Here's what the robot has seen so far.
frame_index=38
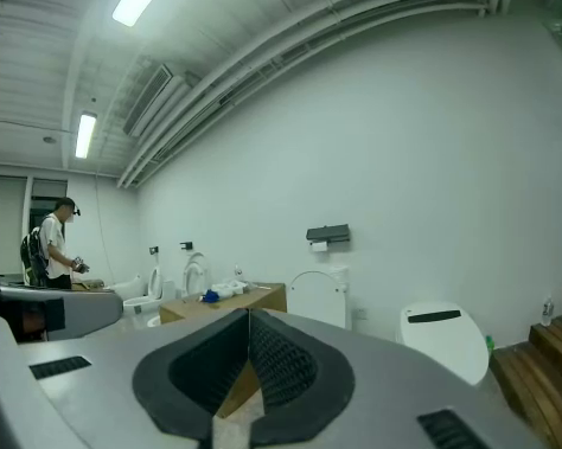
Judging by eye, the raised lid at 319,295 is one hundred two centimetres from the camera.
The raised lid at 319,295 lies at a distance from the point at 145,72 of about two hundred fifty-six centimetres.
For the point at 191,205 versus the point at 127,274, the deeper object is the point at 127,274.
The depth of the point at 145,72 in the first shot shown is one hundred eighteen centimetres.
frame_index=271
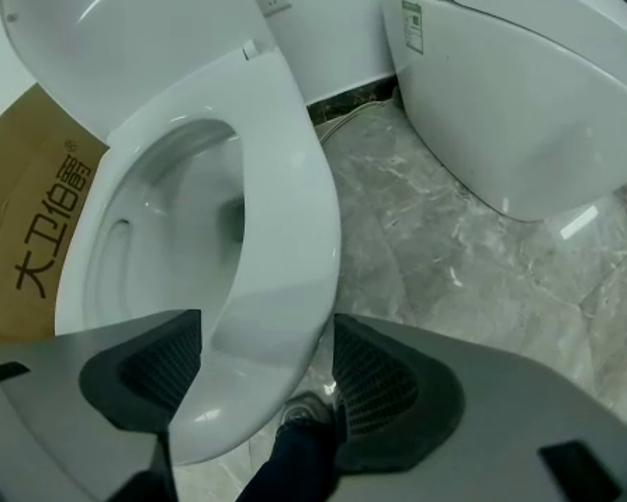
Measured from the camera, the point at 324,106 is sixty-four centimetres away.
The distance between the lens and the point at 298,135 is fourteen centimetres.
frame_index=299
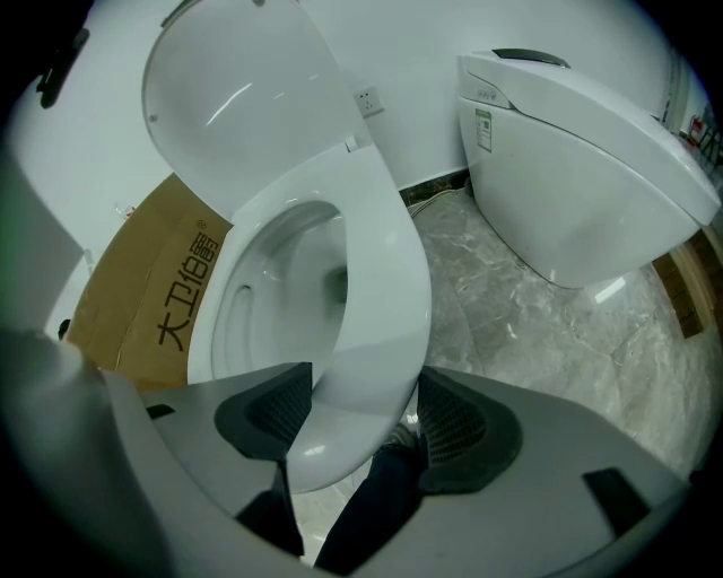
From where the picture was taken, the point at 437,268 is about fifty-five centimetres away.
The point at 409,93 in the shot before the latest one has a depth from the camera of forty-eight centimetres.
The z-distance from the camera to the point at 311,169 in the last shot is twenty-four centimetres.
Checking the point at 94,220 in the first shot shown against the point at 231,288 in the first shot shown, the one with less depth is the point at 231,288 in the first shot shown.
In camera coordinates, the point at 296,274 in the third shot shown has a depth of thirty-nine centimetres.
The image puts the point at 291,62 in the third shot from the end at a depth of one hundred thirty centimetres.
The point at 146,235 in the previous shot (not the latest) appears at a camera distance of twenty-nine centimetres.
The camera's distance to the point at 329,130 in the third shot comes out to twenty-two centimetres.
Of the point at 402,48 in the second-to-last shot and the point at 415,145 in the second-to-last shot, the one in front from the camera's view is the point at 402,48 in the second-to-last shot.
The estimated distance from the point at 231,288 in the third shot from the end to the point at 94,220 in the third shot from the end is three hundred fifty-one centimetres.
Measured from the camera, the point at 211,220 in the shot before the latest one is thirty-eight centimetres away.
